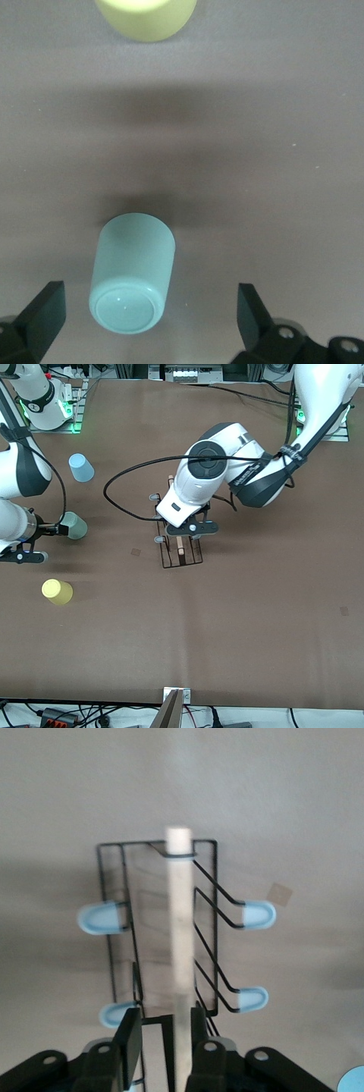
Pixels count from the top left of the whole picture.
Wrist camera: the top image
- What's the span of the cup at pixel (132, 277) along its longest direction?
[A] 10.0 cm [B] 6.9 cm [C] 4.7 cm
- A
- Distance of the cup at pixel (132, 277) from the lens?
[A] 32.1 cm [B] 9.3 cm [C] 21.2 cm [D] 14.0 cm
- C
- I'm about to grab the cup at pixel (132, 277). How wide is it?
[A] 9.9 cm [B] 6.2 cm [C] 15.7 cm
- B
